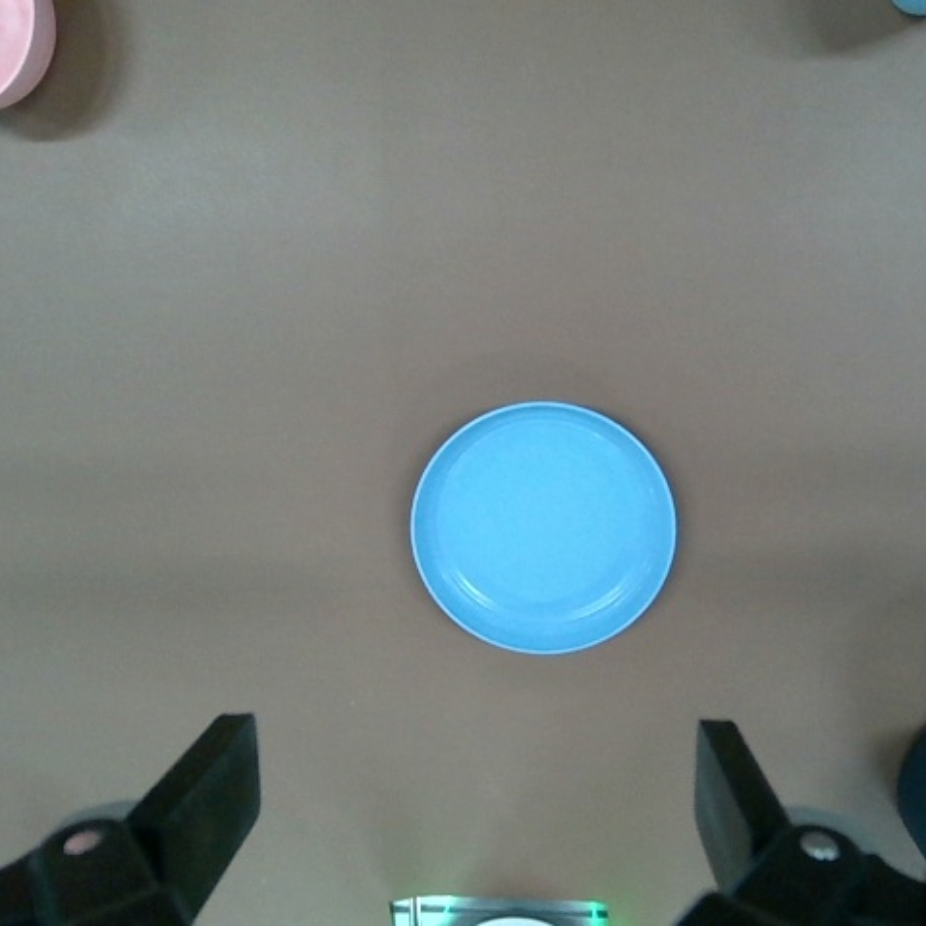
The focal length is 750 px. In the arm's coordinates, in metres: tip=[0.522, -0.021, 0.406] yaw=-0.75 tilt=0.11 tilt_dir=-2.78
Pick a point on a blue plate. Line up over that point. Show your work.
Blue plate: pixel (541, 529)
Spot straight below the gripper: (540, 429)
Error right in the image ≈ 0.000 m
Error up in the image ≈ -0.079 m
Image right, in the arm's axes = (cos(yaw), sin(yaw)) = (cos(-0.75), sin(-0.75)) = (0.732, -0.682)
Image up, in the arm's axes = (-sin(yaw), cos(yaw)) = (0.682, 0.732)
Move = error right * image right + error up * image up = 0.000 * (0.732, -0.682) + (-0.079) * (0.682, 0.732) = (-0.054, -0.058) m
Goal = tip + move = (0.522, -0.021) + (-0.054, -0.058) = (0.468, -0.079) m
Distance to move = sqrt((-0.054)^2 + (-0.058)^2) = 0.079 m
Already lined up (within 0.02 m)? 0.079 >= 0.02, so no
